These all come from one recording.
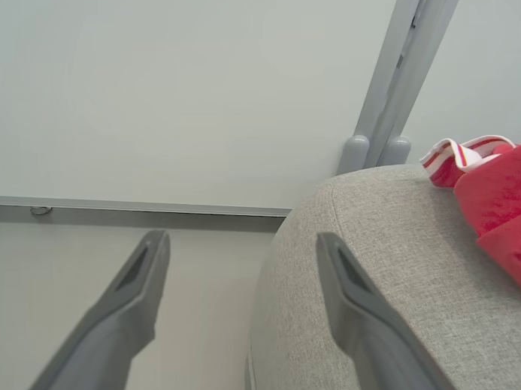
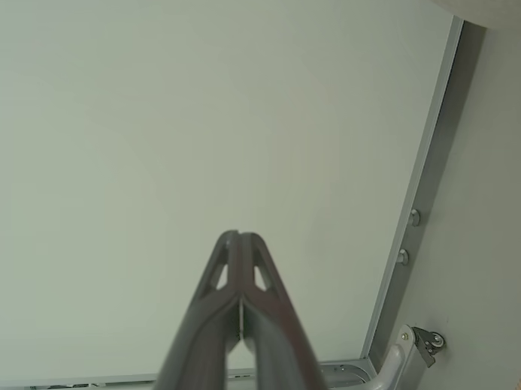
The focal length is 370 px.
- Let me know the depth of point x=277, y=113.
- The depth of point x=277, y=113 is 634mm.
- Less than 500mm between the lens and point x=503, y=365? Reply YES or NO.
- NO
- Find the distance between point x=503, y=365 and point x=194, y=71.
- Point x=503, y=365 and point x=194, y=71 sit about 685mm from each other.
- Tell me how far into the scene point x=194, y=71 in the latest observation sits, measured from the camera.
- Point x=194, y=71 in the latest observation sits 582mm from the camera.
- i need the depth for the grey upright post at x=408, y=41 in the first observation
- Relative to the camera, the grey upright post at x=408, y=41 in the first observation sits at a depth of 520mm.
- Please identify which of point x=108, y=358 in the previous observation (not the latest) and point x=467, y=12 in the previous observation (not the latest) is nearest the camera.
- When point x=108, y=358 in the previous observation (not the latest) and point x=467, y=12 in the previous observation (not the latest) are compared by distance to the camera, the closer is point x=108, y=358 in the previous observation (not the latest).
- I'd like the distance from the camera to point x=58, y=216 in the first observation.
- The camera's distance to point x=58, y=216 in the first observation comes out to 691mm.
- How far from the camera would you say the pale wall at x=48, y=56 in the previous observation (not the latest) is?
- The distance between the lens and the pale wall at x=48, y=56 in the previous observation (not the latest) is 474mm.
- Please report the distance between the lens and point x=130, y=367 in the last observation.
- Along the camera's viewing axis, point x=130, y=367 in the last observation is 832mm out.
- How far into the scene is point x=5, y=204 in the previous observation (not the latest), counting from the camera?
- As far as I can tell, point x=5, y=204 in the previous observation (not the latest) is 616mm from the camera.
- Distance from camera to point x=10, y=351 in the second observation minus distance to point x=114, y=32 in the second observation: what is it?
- Seen from the camera, point x=10, y=351 in the second observation lies further off than point x=114, y=32 in the second observation by about 212mm.
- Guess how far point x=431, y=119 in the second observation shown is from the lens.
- Seen from the camera, point x=431, y=119 in the second observation shown lies at a depth of 690mm.
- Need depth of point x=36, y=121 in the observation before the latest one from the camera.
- Point x=36, y=121 in the observation before the latest one sits 529mm from the camera.
